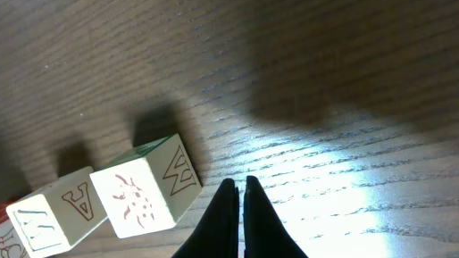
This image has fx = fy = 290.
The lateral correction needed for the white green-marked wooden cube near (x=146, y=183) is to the left.
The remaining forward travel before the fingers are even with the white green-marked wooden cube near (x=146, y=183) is 1.4 cm.
